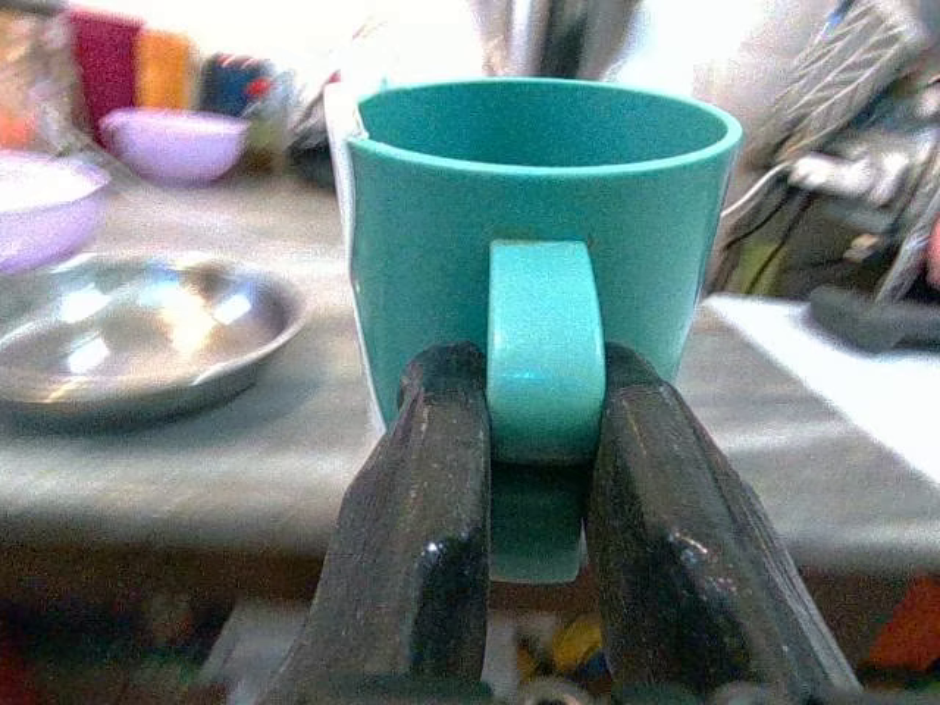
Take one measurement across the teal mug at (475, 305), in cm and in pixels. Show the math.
Actual span ≈ 6.7 cm
Opposite edges: (351, 272), (678, 360)
Span in pixels = sqrt((678 - 351)^2 + (360 - 272)^2) = 339 px
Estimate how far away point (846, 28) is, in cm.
70.6
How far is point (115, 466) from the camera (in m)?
0.23
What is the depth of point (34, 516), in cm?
21.8
